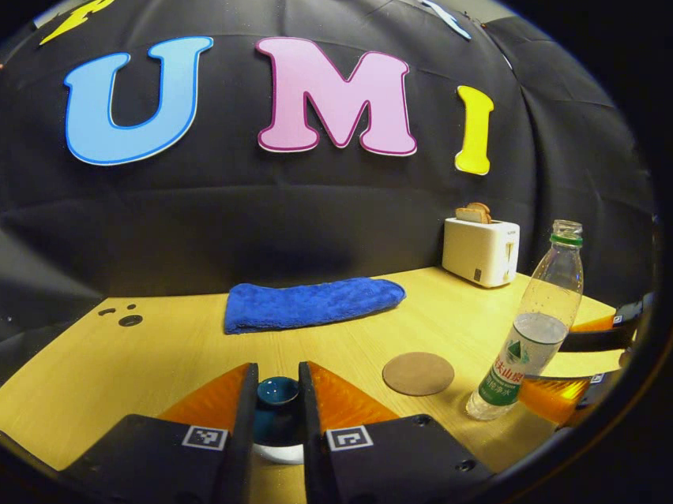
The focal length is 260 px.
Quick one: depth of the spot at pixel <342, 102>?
roughly 17.6 in
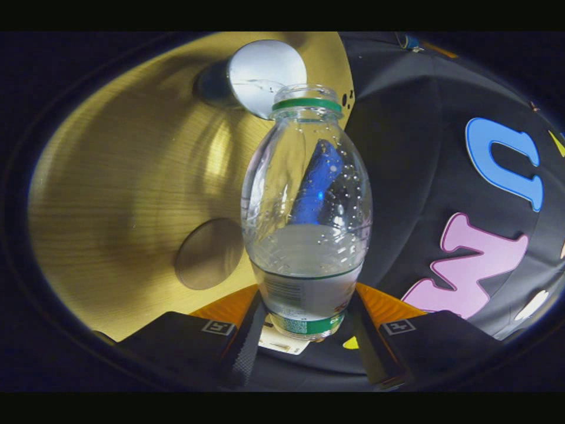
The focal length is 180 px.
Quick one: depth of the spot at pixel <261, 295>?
roughly 4.8 in
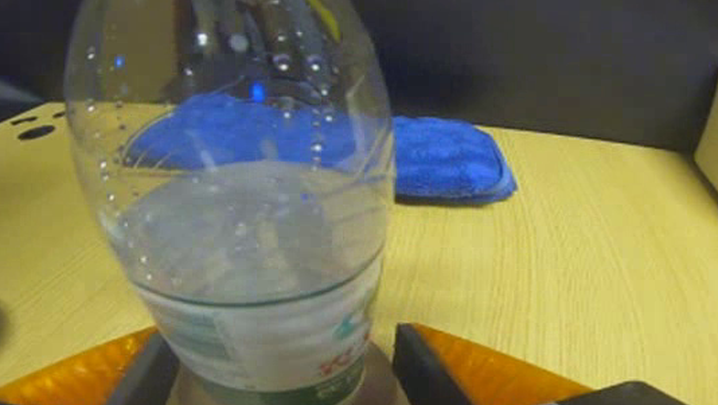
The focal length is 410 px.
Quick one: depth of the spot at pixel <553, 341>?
roughly 7.5 in
